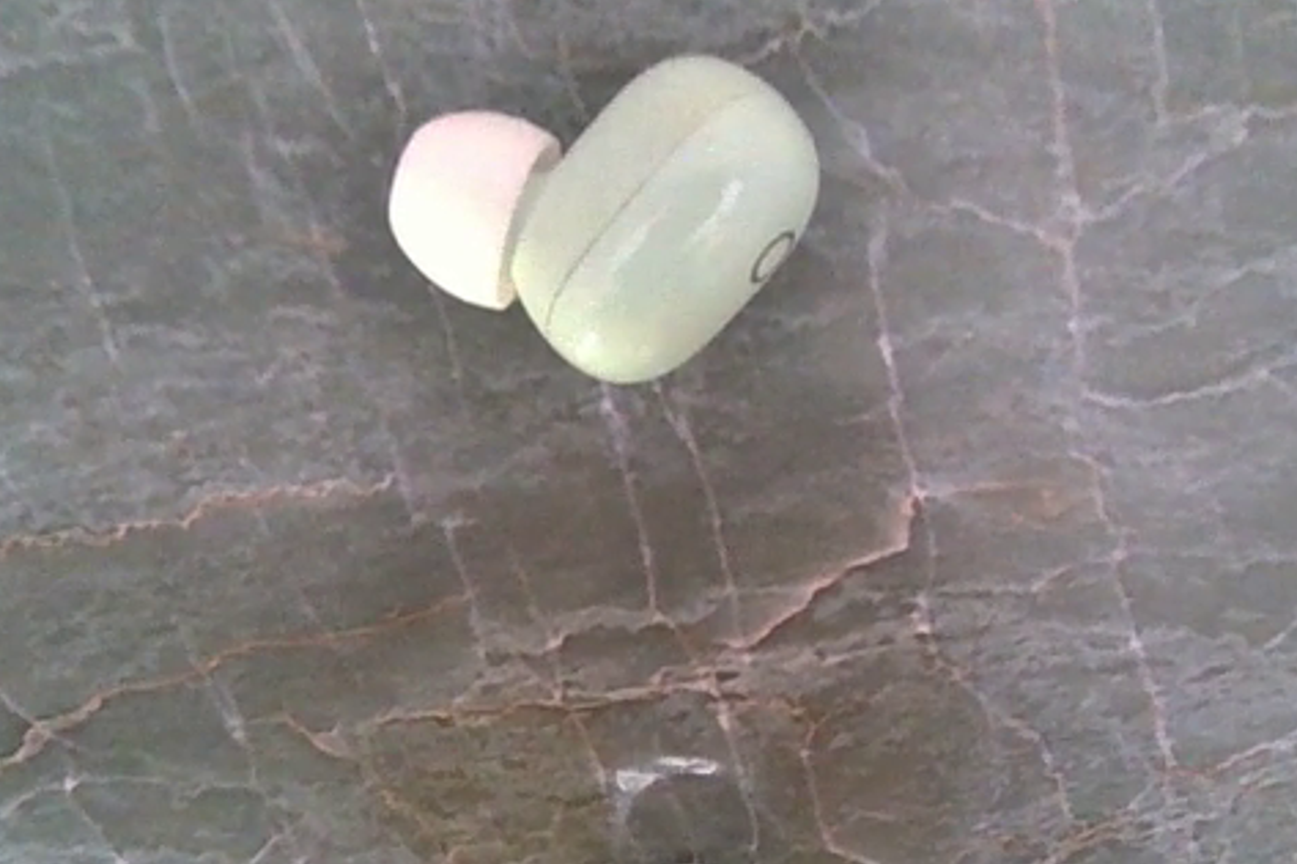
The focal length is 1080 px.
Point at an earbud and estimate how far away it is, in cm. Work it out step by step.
Position in the image: (632, 242)
Endpoints: (480, 113), (766, 280)
Apparent size = √((766 - 480)² + (280 - 113)²) = 331 px
Actual size ≈ 2.1 cm
Depth = focal length · actual size / apparent size = 1080 · 2.1 / 331 = 6.9 cm
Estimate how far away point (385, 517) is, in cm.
8.6
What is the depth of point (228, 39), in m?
0.072
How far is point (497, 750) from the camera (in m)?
0.094
